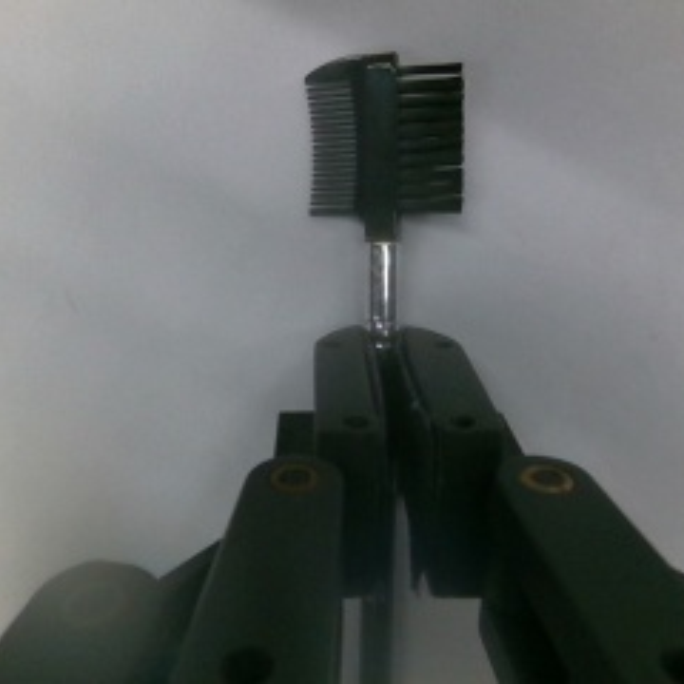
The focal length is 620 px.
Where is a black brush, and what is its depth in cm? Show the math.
Pixel: (383, 106)
Edge pixels: (384, 55), (384, 240)
Apparent size = 240 − 55 = 185 px
Actual size ≈ 2.8 cm
Depth = focal length × actual size / apparent size = 620 × 2.8 / 185 = 9.4 cm
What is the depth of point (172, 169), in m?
0.105
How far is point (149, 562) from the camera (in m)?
0.117
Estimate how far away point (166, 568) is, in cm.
11.7
